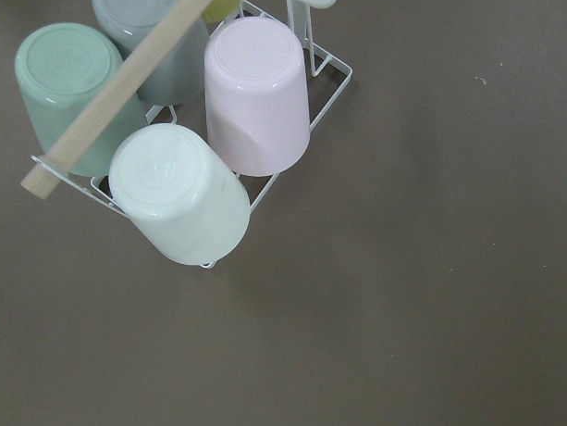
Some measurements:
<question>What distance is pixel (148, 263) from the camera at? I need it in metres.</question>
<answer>0.375 metres.</answer>
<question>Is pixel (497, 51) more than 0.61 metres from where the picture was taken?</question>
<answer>No.</answer>
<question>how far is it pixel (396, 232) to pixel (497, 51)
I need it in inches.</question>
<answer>It's about 8.2 inches.</answer>
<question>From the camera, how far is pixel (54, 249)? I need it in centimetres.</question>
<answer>Pixel (54, 249) sits about 37.6 centimetres away.</answer>
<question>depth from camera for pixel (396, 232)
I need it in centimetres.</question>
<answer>Pixel (396, 232) sits about 38.3 centimetres away.</answer>
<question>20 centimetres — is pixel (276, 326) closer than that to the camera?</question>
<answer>No.</answer>
